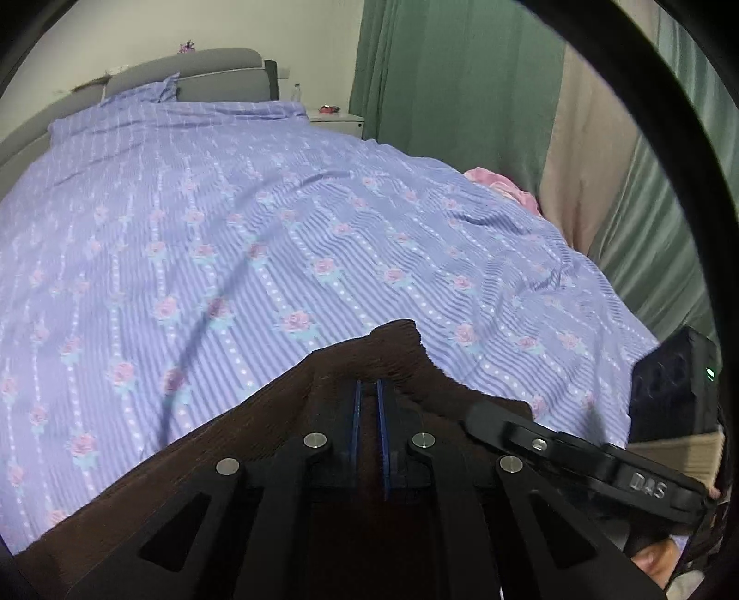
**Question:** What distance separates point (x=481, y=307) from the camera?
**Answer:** 289 millimeters or so.

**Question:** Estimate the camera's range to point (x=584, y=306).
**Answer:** I'd say 335 millimeters.

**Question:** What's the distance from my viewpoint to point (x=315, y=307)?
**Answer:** Its depth is about 247 millimeters.

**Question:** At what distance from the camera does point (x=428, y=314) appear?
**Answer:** Roughly 266 millimeters.

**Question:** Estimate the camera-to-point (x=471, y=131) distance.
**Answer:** 995 millimeters, roughly.

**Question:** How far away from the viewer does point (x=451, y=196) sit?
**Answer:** Looks like 450 millimeters.

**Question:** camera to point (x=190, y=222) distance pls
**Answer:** Looks like 296 millimeters.

